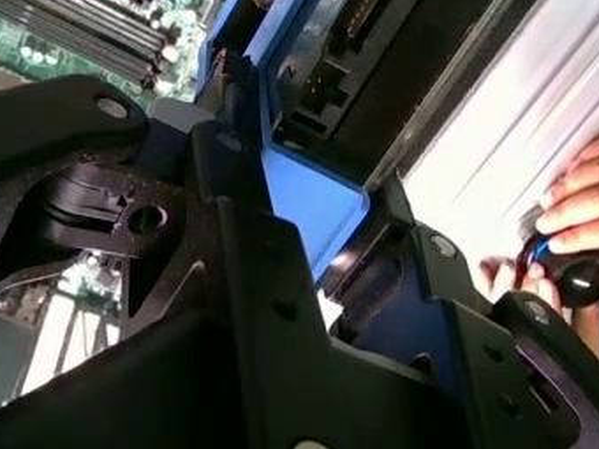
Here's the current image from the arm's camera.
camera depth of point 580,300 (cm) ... 49.9
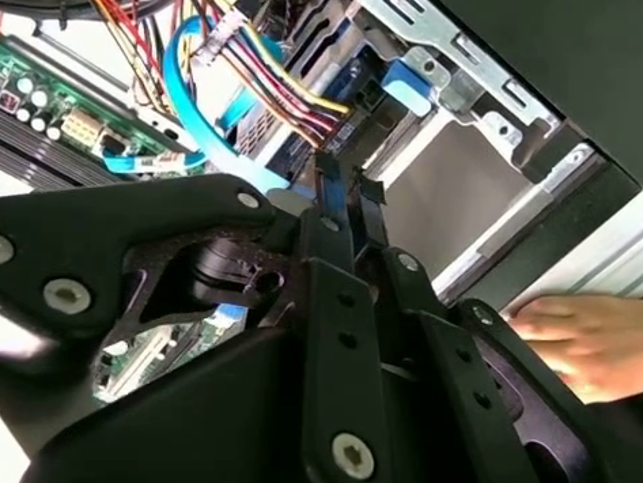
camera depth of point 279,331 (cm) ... 9.0
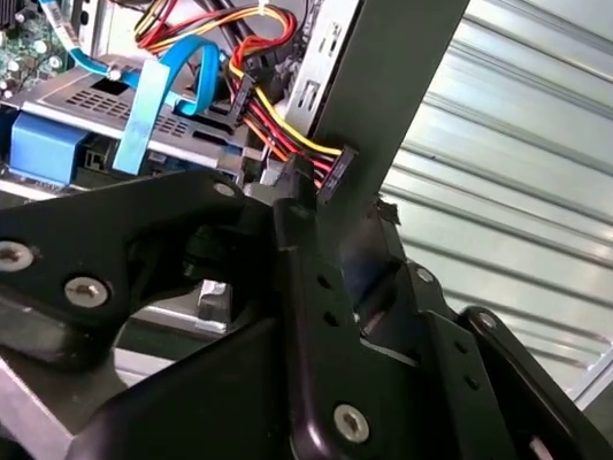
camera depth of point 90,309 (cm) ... 6.5
